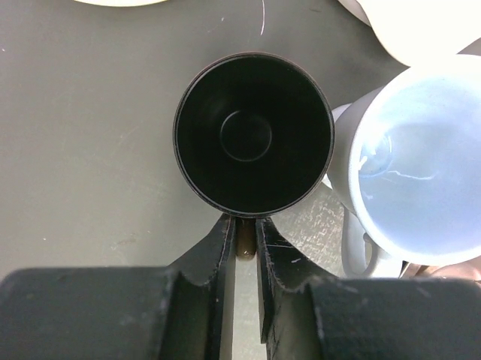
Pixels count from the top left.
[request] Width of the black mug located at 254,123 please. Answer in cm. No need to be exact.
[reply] 6
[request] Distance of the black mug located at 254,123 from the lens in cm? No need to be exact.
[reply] 15
